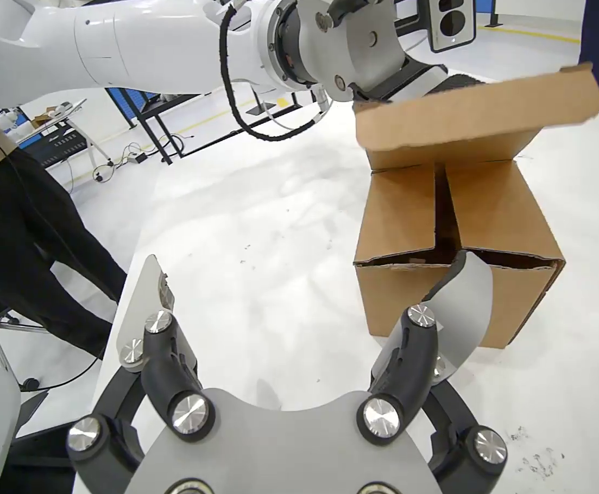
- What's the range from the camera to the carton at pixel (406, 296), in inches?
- around 5.6in
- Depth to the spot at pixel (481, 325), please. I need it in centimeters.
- around 7.7cm
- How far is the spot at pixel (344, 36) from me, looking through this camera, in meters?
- around 0.145m
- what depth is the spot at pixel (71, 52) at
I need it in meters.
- around 0.244m
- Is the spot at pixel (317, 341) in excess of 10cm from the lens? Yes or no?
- yes
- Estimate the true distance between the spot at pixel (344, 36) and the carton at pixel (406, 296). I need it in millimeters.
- around 153mm
